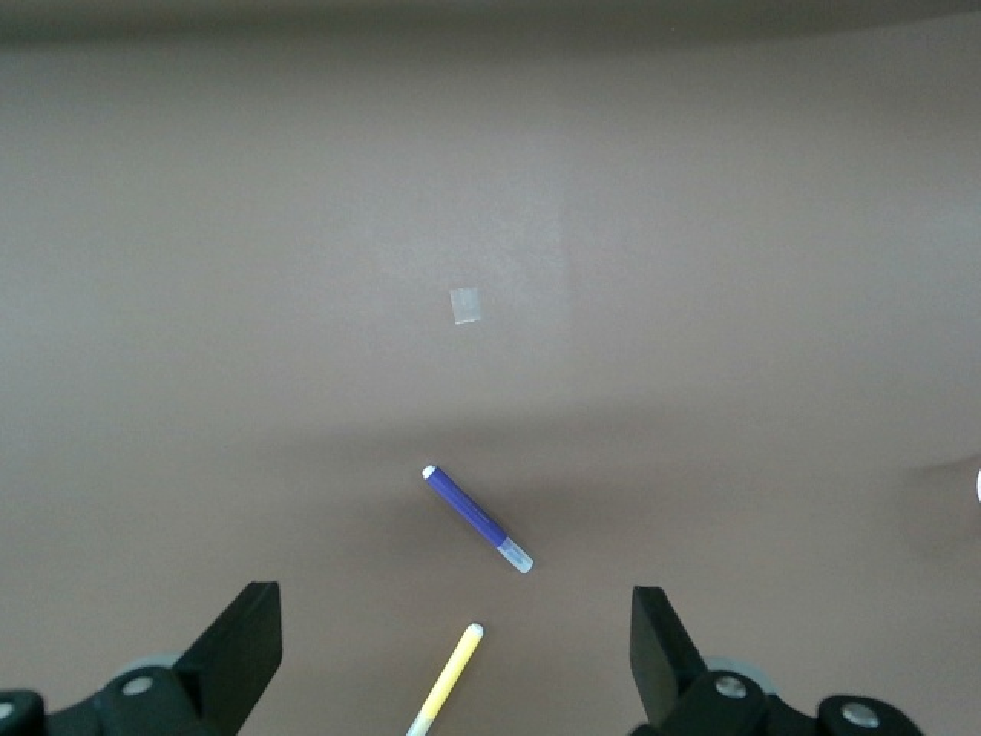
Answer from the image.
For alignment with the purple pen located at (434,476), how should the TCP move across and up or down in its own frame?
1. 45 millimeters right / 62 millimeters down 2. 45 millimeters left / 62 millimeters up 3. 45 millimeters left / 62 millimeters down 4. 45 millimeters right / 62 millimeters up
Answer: 3
